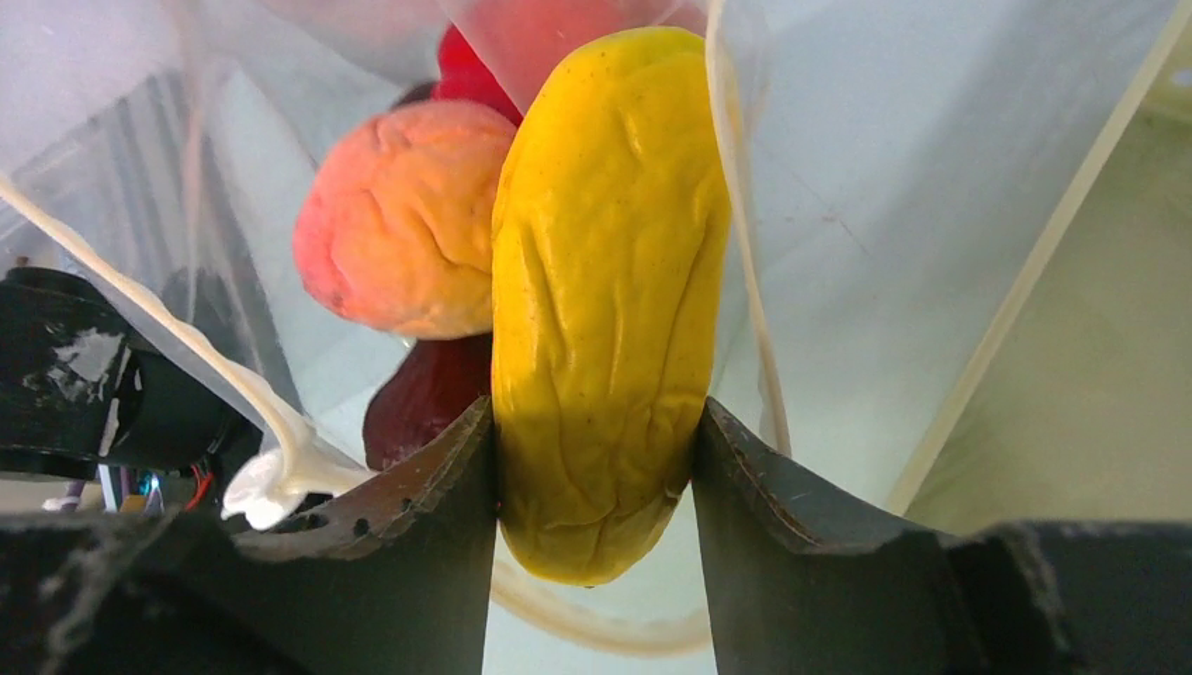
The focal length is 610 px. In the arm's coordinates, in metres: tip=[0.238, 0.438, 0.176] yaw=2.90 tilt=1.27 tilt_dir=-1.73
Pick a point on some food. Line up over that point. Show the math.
Food: at (610, 211)
Going straight down, the gripper lands at: (598, 409)
Offset right in the picture ≈ 0.017 m
Offset up in the picture ≈ 0.021 m
Picture right, in the arm's axes = (cos(yaw), sin(yaw)) = (cos(2.90), sin(2.90)) = (-0.971, 0.239)
Picture up, in the arm's axes = (-sin(yaw), cos(yaw)) = (-0.239, -0.971)
Move = offset right · picture right + offset up · picture up = 0.017 · (-0.971, 0.239) + 0.021 · (-0.239, -0.971) = (-0.022, -0.016) m
Goal = tip + move = (0.238, 0.438) + (-0.022, -0.016) = (0.216, 0.422) m
Length of the move = √((-0.022)² + (-0.016)²) = 0.027 m
Lined up before moving (within 0.02 m)? 0.027 ≥ 0.02, so no
